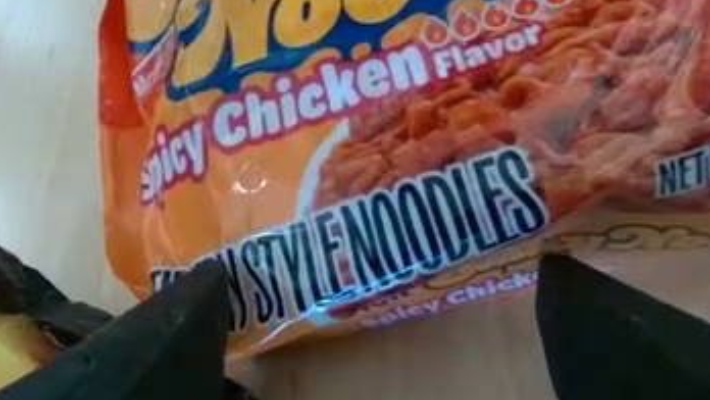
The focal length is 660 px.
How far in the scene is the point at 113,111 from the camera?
12.7 centimetres

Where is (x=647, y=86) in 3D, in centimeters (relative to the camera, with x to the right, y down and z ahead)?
(4.2, -1.6, 9.8)

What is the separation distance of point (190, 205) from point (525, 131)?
56mm

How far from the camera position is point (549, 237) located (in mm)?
103

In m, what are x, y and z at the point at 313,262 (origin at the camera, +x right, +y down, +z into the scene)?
(-0.007, 0.010, 0.104)

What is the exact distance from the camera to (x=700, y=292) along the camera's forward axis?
0.388ft

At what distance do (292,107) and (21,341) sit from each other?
0.061 meters

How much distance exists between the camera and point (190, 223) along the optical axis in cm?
11.1

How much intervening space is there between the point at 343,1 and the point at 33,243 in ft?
0.334

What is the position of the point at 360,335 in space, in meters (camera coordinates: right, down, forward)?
(0.001, 0.026, 0.131)

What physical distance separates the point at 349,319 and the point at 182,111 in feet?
0.154

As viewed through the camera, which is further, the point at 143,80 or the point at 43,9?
the point at 43,9

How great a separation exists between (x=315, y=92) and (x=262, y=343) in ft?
0.138

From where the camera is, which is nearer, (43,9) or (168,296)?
(168,296)

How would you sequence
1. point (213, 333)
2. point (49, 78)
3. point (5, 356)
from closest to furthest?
point (213, 333), point (5, 356), point (49, 78)

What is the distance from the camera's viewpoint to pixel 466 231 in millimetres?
101

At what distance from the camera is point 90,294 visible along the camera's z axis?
0.150 m

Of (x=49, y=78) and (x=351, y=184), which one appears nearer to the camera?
(x=351, y=184)

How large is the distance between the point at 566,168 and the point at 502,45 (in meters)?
0.022

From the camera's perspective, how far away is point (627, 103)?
0.098m

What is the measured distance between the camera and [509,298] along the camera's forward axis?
0.127 metres

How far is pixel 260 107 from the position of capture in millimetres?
112

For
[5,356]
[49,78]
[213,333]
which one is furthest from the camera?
[49,78]
